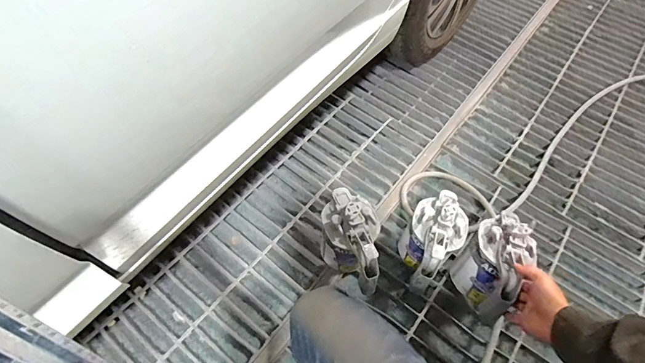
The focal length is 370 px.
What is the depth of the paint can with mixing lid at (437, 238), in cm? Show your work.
Edge pixels: (453, 192), (414, 268)
Actual size ≈ 17.8 cm
Size in pixels = √((453 - 414)² + (268 - 192)²) = 85 px
Depth = focal length · actual size / size in pixels = 370 · 17.8 / 85 = 77.5 cm
